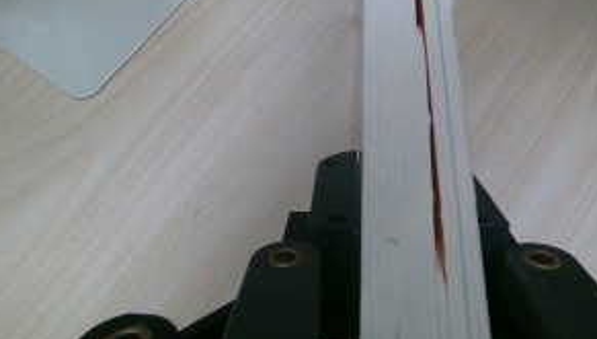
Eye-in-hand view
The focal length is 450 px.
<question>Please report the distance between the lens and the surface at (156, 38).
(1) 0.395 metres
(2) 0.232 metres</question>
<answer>(2) 0.232 metres</answer>
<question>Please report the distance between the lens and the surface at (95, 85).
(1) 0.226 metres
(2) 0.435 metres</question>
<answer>(1) 0.226 metres</answer>
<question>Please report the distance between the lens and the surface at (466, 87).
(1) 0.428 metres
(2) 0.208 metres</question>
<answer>(2) 0.208 metres</answer>
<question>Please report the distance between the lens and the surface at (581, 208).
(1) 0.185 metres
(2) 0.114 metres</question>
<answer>(1) 0.185 metres</answer>
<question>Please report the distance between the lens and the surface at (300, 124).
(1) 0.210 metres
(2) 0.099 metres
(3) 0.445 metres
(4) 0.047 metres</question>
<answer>(1) 0.210 metres</answer>
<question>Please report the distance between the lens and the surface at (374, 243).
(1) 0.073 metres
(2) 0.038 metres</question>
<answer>(1) 0.073 metres</answer>
